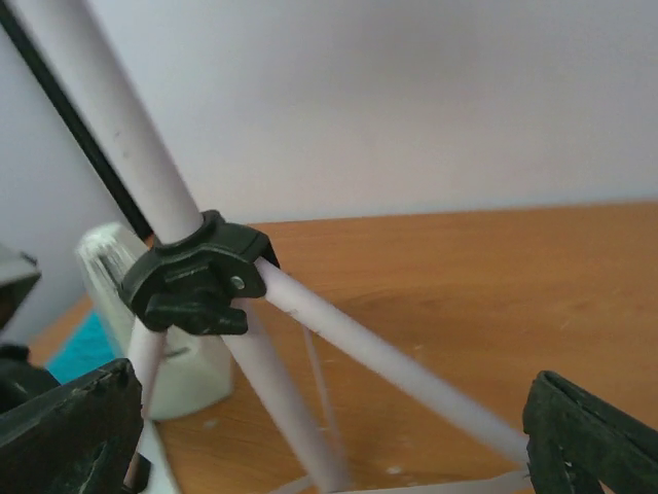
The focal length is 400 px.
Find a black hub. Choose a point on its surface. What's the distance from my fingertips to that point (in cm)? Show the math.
Where the fingertips would meet: pixel (334, 382), depth ≈ 9.6 cm
Black hub: pixel (196, 273), depth ≈ 15.0 cm
Forward = object depth − fingertip depth = 15.0 − 9.6 = 5.4 cm
Right of the fingertips ≈ -5.1 cm
Down from the fingertips ≈ -2.2 cm
Distance = √(forward² + right² + down²) = √(5.4² + (-5.1)² + (-2.2)²) = 7.7 cm
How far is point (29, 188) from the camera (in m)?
0.713
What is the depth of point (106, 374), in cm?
8.3
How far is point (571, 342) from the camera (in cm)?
35.9
